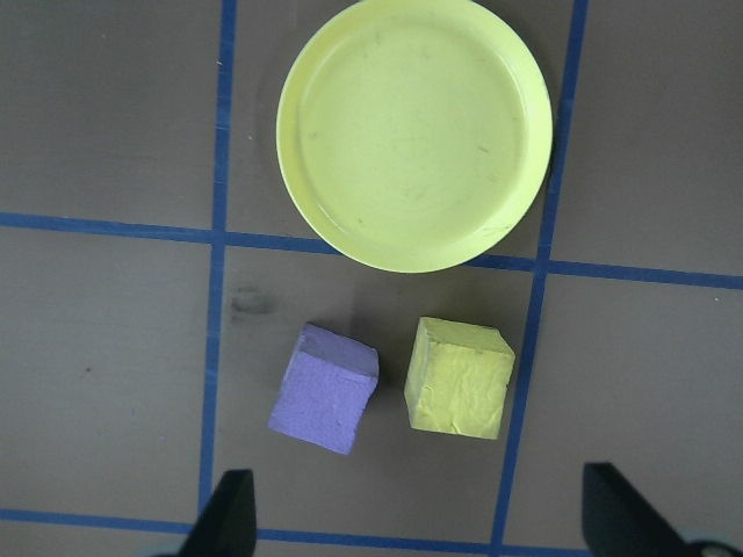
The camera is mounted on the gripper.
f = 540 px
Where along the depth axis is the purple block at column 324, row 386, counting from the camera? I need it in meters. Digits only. 0.347
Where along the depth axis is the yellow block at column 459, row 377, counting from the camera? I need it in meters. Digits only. 0.351
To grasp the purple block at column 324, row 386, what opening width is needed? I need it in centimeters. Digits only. 5.6
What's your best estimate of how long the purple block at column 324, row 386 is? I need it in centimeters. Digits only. 8.0
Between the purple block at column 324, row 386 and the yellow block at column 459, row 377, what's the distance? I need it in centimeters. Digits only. 8.8
